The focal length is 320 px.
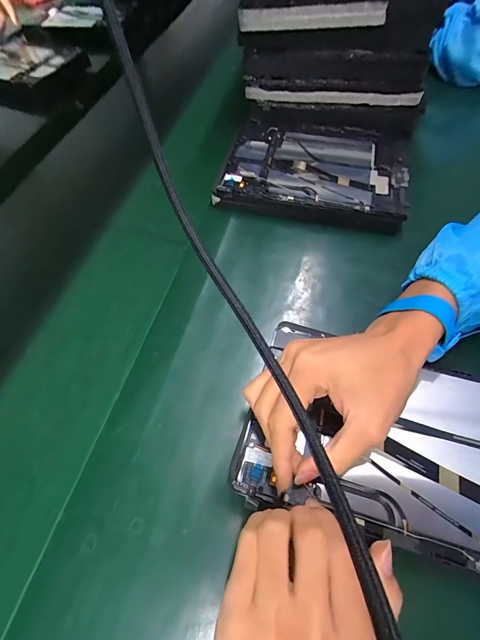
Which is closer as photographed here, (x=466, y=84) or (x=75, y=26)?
(x=466, y=84)

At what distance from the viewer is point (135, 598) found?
9.34 inches

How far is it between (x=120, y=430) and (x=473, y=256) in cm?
35.1

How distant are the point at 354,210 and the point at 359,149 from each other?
0.162 m

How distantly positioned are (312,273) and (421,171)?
0.305 m

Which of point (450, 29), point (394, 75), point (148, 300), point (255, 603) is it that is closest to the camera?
point (255, 603)

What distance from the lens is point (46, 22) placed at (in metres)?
0.735

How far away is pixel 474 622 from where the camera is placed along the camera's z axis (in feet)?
0.734

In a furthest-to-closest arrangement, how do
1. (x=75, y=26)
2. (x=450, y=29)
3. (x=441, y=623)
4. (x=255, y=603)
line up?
(x=75, y=26) → (x=450, y=29) → (x=441, y=623) → (x=255, y=603)

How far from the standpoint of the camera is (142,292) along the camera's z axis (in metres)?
0.371

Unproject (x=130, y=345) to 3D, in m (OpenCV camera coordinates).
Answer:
(-0.118, 0.027, 0.344)

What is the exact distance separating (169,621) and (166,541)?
0.159 ft

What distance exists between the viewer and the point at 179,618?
9.17 inches

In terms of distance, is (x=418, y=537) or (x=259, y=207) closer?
(x=418, y=537)

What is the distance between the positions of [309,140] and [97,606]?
22.82 inches

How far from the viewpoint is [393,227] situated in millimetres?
399

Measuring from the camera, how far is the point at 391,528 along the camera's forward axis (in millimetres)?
235

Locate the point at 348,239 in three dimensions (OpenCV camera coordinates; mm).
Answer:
(139, -103, 412)

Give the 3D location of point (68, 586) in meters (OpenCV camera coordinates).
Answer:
(-0.130, 0.201, 0.242)

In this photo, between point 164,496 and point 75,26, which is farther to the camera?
point 75,26

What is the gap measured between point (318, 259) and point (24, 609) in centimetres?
41.5

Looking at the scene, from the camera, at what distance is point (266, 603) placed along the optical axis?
167 millimetres

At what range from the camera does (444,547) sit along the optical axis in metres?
0.228
